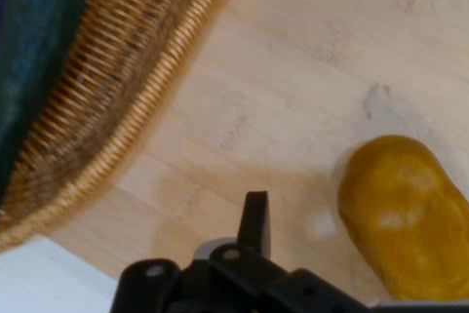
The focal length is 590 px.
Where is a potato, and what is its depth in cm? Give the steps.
Position in the image: (415, 218)
Opposite edges: (366, 260), (461, 194)
Apparent span = sqrt((461 - 366)**2 + (260 - 194)**2) = 116 px
True span ~ 5.7 cm
Distance = focal length * true span / apparent span = 590 * 5.7 / 116 = 29.0 cm
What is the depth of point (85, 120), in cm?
32.8
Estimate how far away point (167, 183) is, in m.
0.350
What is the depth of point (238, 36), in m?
0.360
